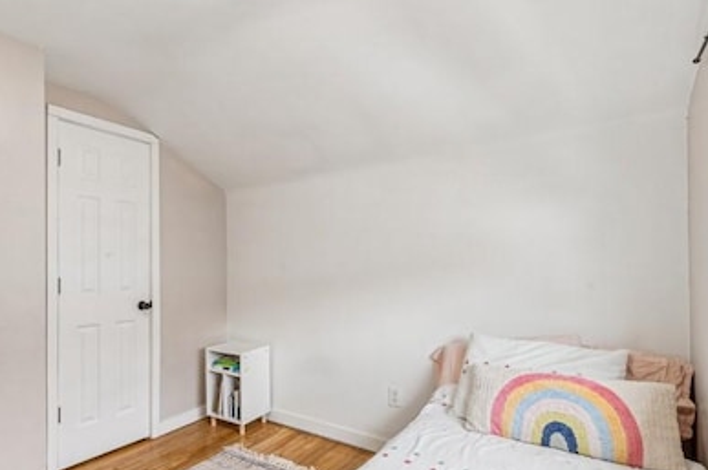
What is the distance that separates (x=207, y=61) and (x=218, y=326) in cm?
199

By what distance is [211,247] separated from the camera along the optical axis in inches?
128

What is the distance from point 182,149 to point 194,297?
1.08 metres

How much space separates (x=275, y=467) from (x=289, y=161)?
76.2 inches

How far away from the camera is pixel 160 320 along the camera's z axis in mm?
2734

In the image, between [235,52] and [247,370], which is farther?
[247,370]

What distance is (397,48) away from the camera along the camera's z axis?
1.99 metres

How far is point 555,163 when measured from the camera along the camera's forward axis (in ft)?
7.87

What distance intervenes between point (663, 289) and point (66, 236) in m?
3.05

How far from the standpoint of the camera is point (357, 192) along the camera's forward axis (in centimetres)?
287

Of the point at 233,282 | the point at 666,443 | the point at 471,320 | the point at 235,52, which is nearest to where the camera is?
the point at 666,443

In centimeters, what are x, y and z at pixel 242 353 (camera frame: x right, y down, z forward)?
(-80, 85, 282)

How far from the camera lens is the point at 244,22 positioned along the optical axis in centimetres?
188

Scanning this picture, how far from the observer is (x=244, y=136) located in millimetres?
2713

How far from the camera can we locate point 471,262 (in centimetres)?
253

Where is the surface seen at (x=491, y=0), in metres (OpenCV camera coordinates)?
(0.46, -0.82, 1.75)

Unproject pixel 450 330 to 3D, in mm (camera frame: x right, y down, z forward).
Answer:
(529, 568, 2529)

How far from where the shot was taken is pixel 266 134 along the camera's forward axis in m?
2.67

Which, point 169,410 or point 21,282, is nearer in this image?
point 21,282

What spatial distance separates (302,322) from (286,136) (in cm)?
128

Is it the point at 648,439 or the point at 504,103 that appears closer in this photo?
the point at 648,439

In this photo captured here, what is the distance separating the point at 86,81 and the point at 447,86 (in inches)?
75.4

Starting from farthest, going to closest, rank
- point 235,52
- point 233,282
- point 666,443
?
point 233,282 > point 235,52 > point 666,443
